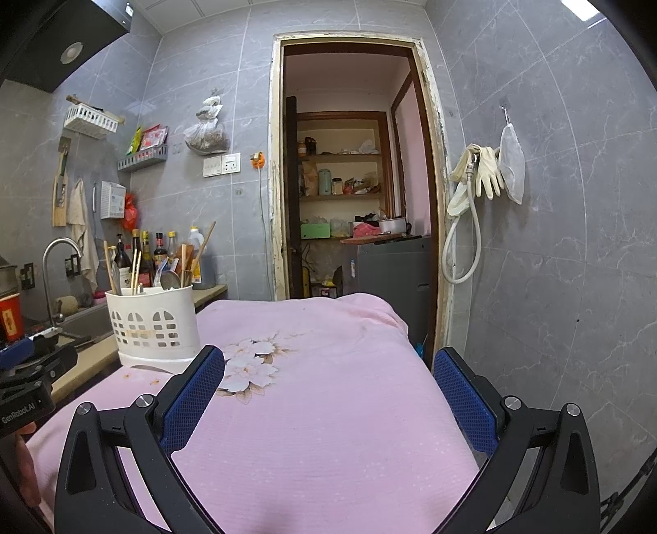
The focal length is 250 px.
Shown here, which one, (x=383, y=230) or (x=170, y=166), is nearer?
(x=170, y=166)

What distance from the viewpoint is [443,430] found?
0.20m

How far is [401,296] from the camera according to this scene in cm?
140.6

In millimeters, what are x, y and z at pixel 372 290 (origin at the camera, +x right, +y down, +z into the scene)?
(259, 90, 1392)

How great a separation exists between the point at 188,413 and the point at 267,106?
1.15 metres

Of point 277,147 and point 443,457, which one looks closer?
point 443,457

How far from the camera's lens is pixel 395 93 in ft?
5.57

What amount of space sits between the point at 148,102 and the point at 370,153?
1.86 meters

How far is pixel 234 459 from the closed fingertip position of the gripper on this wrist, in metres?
0.16

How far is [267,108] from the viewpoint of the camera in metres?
0.89

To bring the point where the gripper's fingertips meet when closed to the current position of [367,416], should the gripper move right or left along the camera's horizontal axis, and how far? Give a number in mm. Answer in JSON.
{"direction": "right", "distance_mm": 43}

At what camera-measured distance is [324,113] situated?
6.584 feet

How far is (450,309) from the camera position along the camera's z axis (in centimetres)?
102.1

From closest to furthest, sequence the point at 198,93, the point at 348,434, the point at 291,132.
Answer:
1. the point at 348,434
2. the point at 198,93
3. the point at 291,132

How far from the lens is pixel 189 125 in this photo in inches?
34.93

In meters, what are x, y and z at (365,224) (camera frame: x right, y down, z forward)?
(0.324, -0.410, 2.049)

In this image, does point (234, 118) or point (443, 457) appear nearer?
point (443, 457)

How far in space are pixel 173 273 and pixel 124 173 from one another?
102.0 cm

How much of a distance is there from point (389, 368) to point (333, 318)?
22.7cm

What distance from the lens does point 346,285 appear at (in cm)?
168.9

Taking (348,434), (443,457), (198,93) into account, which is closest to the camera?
(443,457)

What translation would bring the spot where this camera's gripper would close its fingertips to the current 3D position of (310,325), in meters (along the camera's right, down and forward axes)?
(-0.033, 0.068, 0.386)

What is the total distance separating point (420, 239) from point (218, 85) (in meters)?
1.35

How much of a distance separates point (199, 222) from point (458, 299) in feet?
3.83

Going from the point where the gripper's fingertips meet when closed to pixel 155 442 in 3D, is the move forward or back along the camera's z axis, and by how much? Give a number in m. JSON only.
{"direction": "back", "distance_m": 0.084}

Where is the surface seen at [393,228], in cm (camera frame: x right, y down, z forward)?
(45.9, -31.0, 164.7)

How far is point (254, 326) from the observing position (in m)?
0.51
